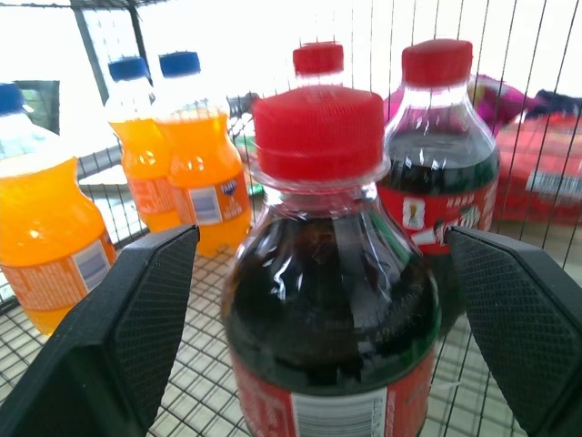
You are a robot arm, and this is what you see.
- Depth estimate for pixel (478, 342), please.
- ~8.4 cm
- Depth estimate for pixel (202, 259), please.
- ~31.7 cm
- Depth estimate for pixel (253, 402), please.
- ~10.1 cm
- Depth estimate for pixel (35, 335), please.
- ~25.5 cm
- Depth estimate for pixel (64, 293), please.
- ~22.4 cm
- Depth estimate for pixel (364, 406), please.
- ~9.0 cm
